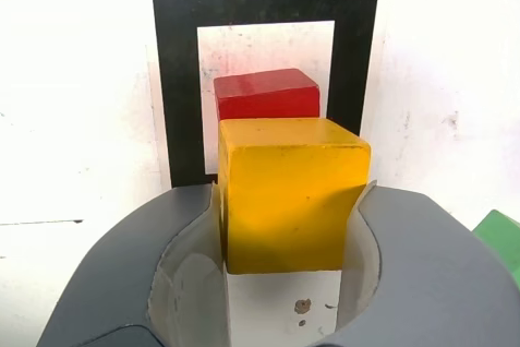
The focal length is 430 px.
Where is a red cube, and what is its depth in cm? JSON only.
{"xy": [277, 92], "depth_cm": 16.3}
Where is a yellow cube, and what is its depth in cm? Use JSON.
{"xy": [291, 174], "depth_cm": 11.2}
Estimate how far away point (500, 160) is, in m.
0.229
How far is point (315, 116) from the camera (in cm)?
16.7
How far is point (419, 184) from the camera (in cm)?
23.3
